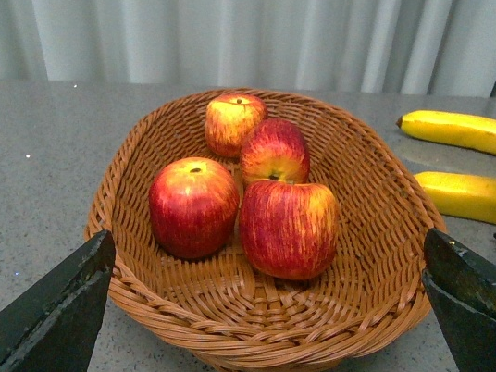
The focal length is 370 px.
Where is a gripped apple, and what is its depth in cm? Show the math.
Pixel: (194, 192)
Edge pixels: (194, 157), (194, 258)
Apparent span = 258 - 157 = 101 px
Actual span: about 7.5 cm
Depth = focal length * actual span / apparent span = 370 * 7.5 / 101 = 27.5 cm
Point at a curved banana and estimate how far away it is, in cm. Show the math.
Pixel: (486, 134)
Edge pixels: (461, 146), (469, 115)
Apparent span = sqrt((469 - 461)^2 + (146 - 115)^2) = 32 px
Actual span: about 4.2 cm
Depth = focal length * actual span / apparent span = 370 * 4.2 / 32 = 48.6 cm
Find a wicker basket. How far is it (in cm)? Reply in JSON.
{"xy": [361, 289], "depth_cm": 25.9}
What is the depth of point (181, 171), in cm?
26.9
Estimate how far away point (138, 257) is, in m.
0.249
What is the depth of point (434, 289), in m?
0.092
